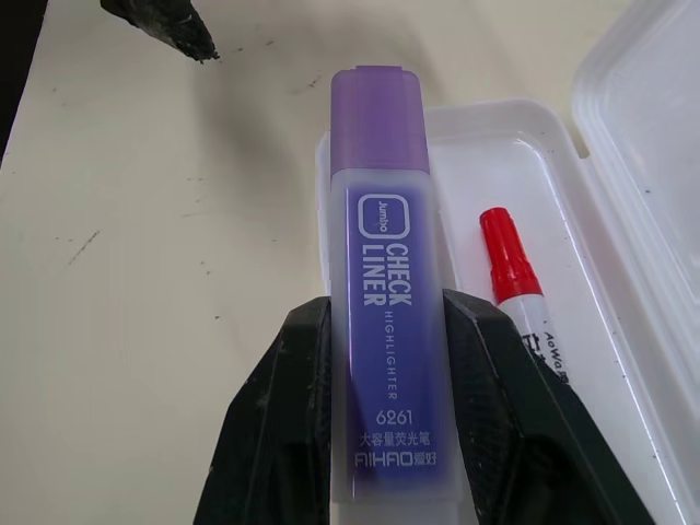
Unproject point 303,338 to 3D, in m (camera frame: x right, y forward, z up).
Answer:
(-0.007, 0.077, -0.013)

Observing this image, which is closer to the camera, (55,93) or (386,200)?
(386,200)

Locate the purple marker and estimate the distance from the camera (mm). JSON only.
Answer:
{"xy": [383, 252], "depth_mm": 91}

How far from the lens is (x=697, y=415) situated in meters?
0.115

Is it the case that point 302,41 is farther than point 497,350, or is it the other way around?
point 302,41

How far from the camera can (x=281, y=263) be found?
0.515 ft

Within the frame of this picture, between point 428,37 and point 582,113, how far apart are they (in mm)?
96

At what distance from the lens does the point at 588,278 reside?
14.4cm

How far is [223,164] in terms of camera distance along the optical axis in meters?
0.178

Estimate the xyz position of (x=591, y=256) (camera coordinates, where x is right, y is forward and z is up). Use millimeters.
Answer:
(84, 146, 2)

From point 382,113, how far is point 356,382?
6.7 cm

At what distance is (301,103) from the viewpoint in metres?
0.193

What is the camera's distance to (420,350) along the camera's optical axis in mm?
85

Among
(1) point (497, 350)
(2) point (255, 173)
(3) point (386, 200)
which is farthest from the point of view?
(2) point (255, 173)

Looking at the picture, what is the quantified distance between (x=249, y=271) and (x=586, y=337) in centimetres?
11.6

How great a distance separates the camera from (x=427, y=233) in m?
0.095

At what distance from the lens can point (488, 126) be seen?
17.9cm

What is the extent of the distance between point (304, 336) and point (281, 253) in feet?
0.280
